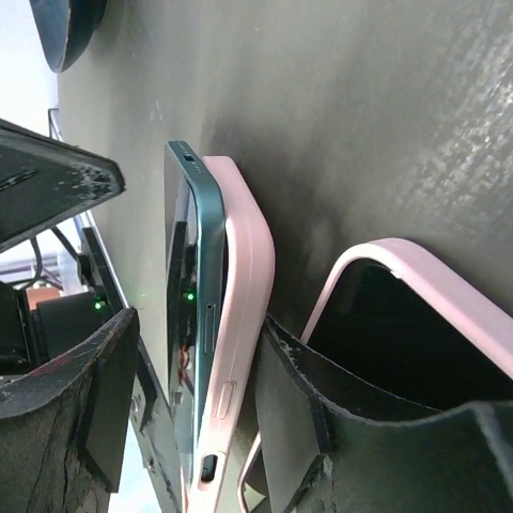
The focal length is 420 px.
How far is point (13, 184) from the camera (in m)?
0.170
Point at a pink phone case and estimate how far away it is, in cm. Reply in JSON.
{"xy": [512, 347], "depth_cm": 7.1}
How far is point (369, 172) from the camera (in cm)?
10.3
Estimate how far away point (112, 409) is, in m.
0.101
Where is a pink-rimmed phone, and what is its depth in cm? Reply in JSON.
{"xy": [249, 237], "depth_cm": 10.8}
